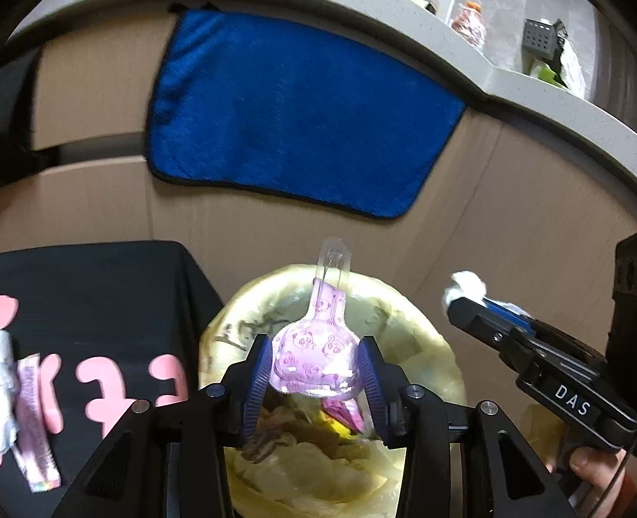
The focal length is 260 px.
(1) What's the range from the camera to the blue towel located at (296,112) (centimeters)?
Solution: 23.6 cm
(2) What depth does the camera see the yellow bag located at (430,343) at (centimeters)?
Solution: 24.8 cm
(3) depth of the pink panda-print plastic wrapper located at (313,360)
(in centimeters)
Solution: 11.3 cm
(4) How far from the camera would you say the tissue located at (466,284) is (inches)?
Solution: 5.8 in
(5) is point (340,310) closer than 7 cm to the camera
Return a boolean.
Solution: false
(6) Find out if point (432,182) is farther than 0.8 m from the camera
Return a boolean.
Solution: false
